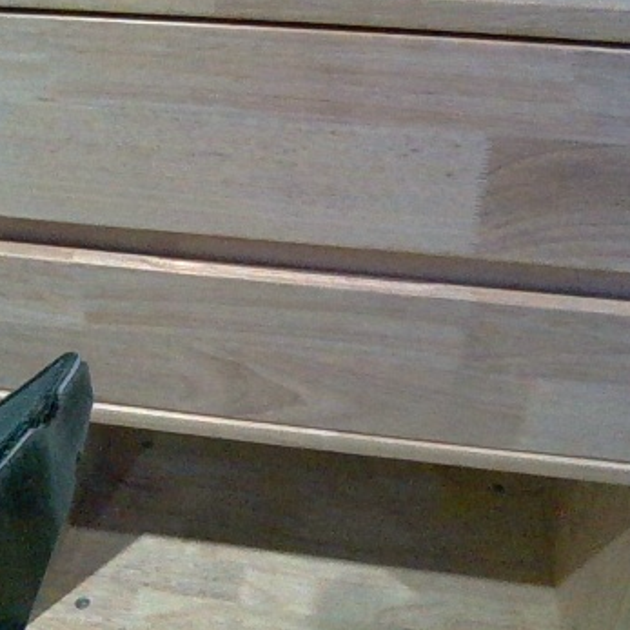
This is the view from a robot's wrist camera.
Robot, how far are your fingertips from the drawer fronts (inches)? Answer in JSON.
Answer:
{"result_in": 12.1}
